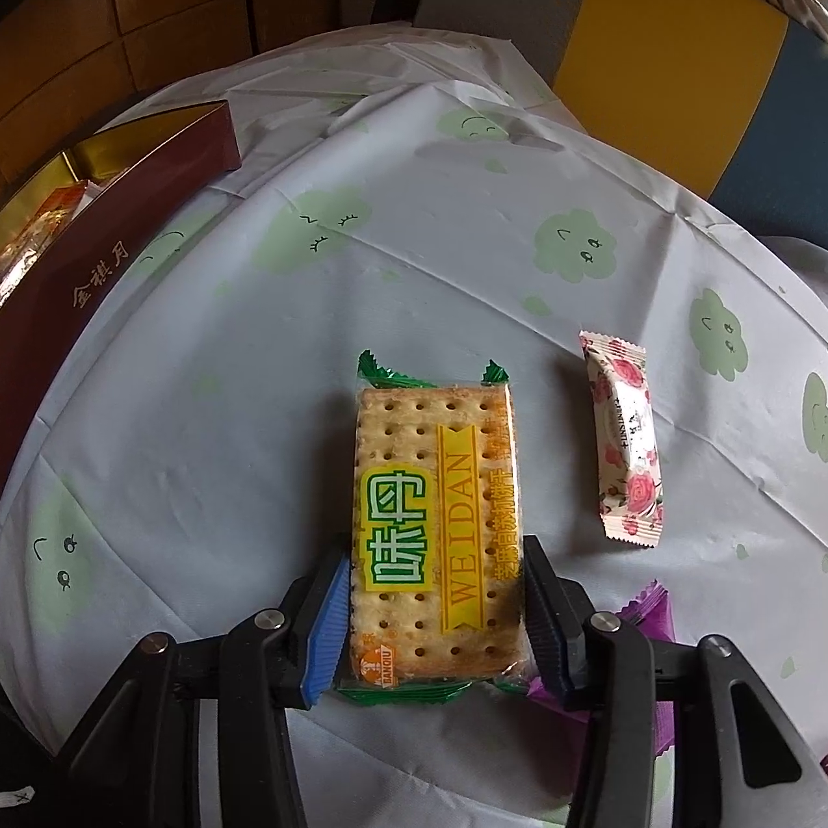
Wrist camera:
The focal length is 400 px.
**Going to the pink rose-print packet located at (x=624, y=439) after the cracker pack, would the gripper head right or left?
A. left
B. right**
B

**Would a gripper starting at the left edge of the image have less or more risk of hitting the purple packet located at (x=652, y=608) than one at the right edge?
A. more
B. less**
B

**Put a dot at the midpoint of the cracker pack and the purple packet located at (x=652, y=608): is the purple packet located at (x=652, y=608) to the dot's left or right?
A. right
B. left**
A

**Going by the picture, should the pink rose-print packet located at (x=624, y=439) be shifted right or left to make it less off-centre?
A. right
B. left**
B

